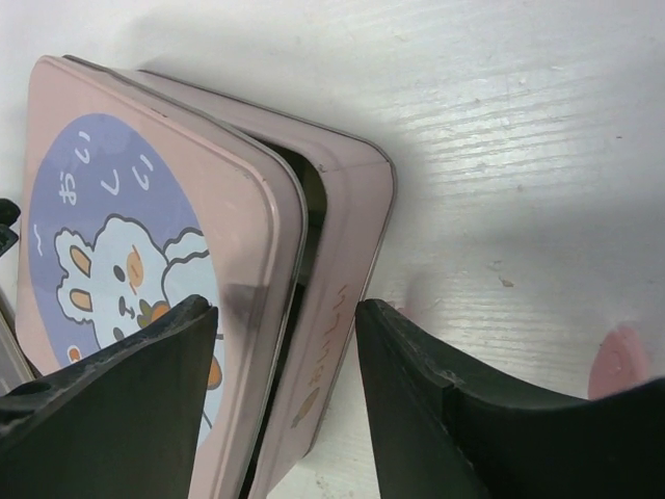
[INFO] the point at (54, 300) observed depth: 9 in
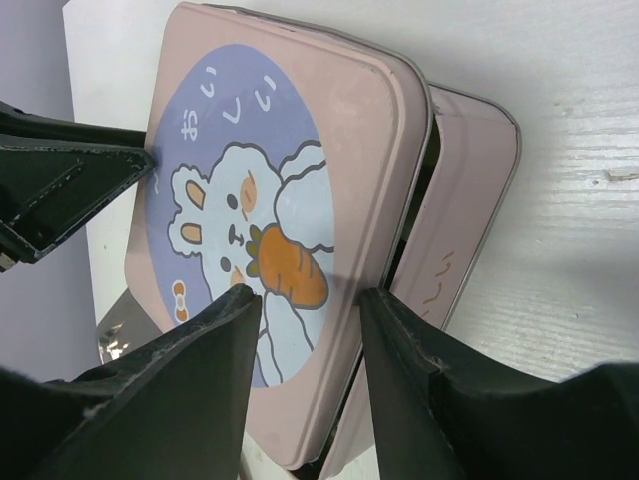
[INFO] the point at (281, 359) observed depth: 7 in
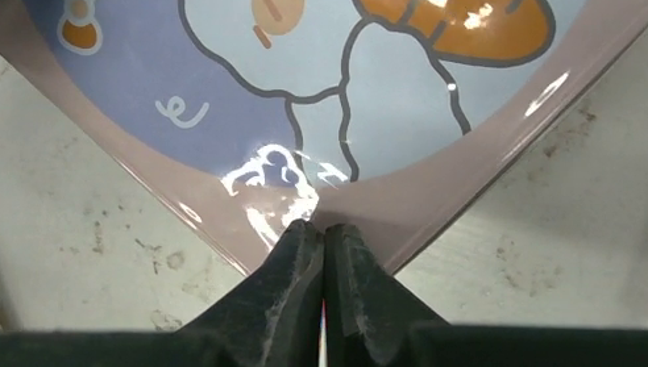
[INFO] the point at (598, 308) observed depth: 8 in
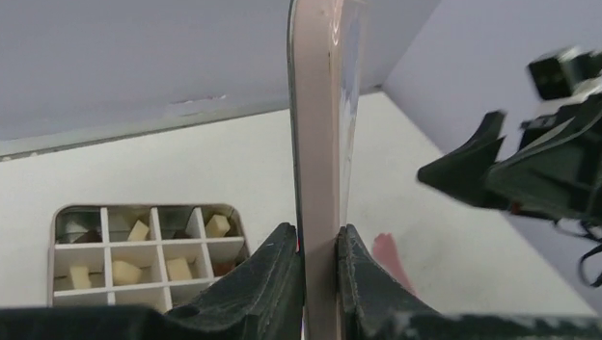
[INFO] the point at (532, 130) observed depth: 15 in
